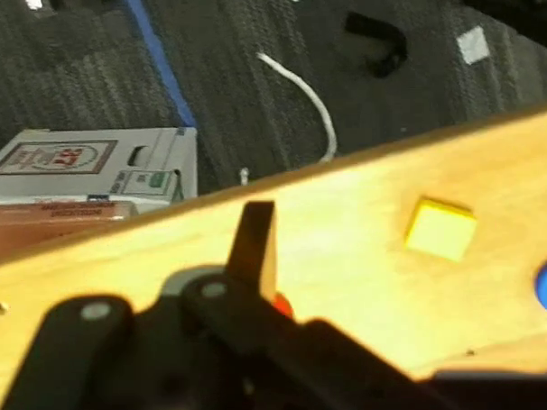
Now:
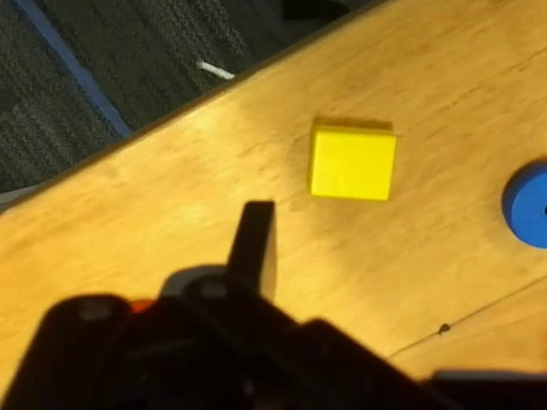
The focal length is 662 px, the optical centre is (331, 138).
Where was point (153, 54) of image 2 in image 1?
[221, 37]
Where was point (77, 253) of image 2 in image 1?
hidden
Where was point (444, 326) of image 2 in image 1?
[470, 351]
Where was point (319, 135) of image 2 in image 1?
[423, 207]
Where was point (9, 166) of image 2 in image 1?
[68, 107]
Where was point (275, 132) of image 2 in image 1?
[391, 196]
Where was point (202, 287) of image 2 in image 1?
on the gripper
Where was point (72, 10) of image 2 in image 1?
out of view
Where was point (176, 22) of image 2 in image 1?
[248, 13]
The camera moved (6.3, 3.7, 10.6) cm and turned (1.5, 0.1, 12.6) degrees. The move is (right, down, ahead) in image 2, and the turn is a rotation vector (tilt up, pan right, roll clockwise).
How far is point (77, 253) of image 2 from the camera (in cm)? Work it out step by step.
Same point in image 1: hidden, so can't triangulate
Depth by eye ≈ 27.4 cm
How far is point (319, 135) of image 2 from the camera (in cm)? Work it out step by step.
Same point in image 1: (423, 207)
Lens distortion: small
Corrected for the turn = (423, 207) rotated by (-1.5, -0.1, -12.6) degrees = (437, 203)
Parallax in x = 437 - 319 = 118 px
Pixels from centre = 437 - 331 = 106 px
Depth = (focal length · move right - pixels from centre · move ahead) / parallax = (662 · 6.3 - 106 · 10.6) / 118 = (4170.6 - 1123.6) / 118 = 3047 / 118 = 25.8 cm
